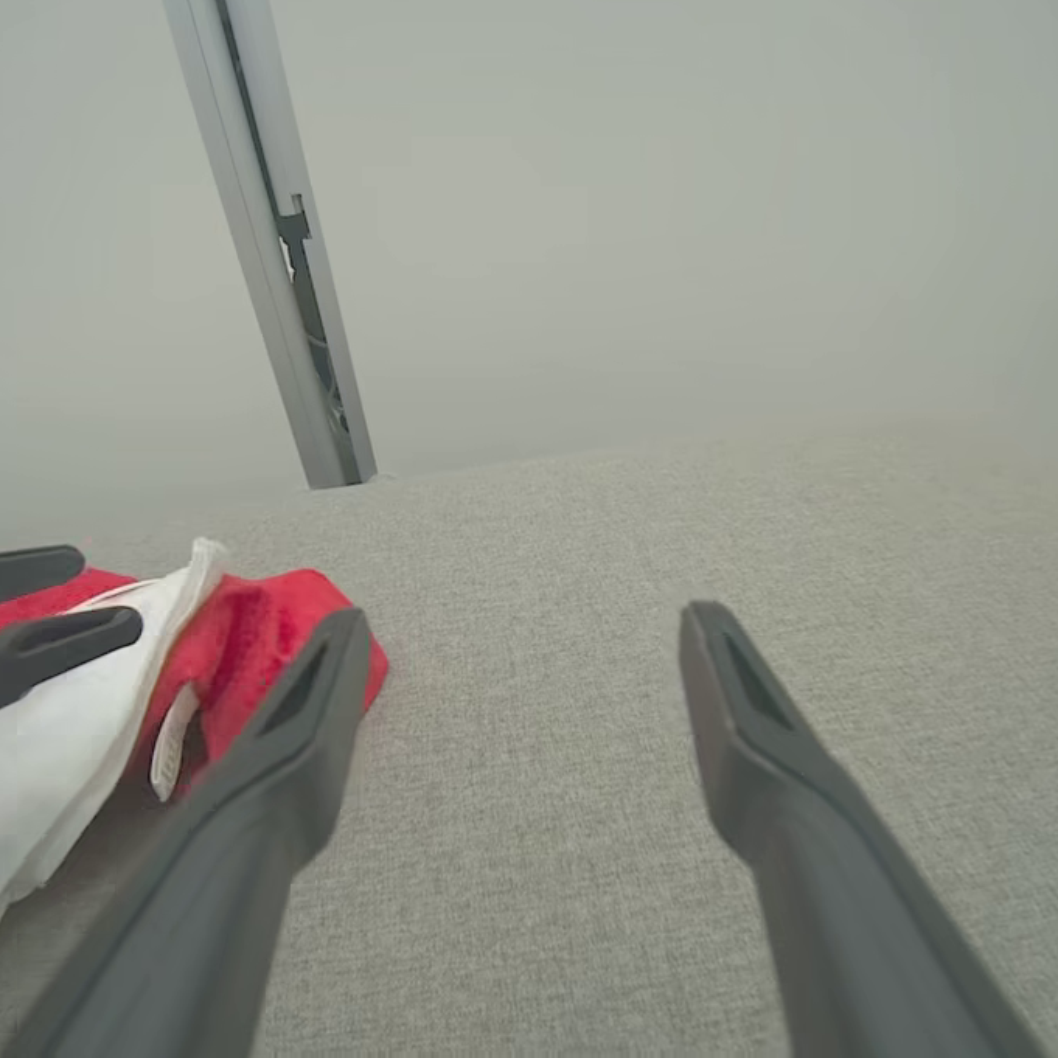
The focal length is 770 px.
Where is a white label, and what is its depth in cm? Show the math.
Location: (165, 768)
Edges: (158, 797), (185, 684)
Apparent size = √((185 − 158)² + (797 − 684)²) = 116 px
Actual size ≈ 3.7 cm
Distance = focal length × actual size / apparent size = 770 × 3.7 / 116 = 24.6 cm
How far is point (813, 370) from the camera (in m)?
0.724
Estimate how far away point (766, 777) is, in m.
0.077
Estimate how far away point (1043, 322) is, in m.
0.704
